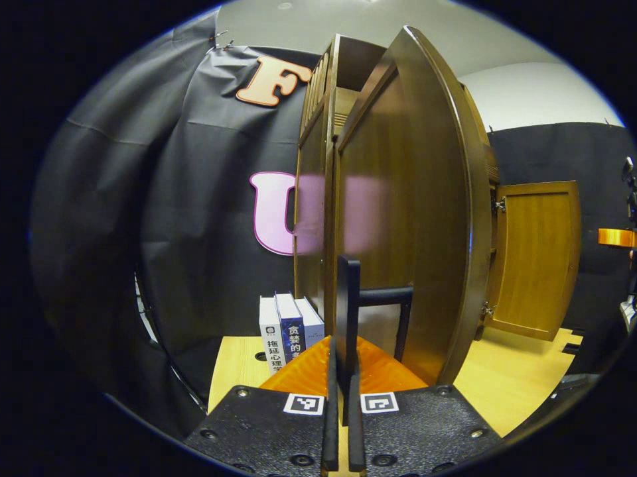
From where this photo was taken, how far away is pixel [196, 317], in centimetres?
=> About 44.8 centimetres.
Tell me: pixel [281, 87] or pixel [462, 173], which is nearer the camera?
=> Pixel [462, 173], by the look of it.
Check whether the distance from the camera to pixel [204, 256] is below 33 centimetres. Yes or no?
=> No.
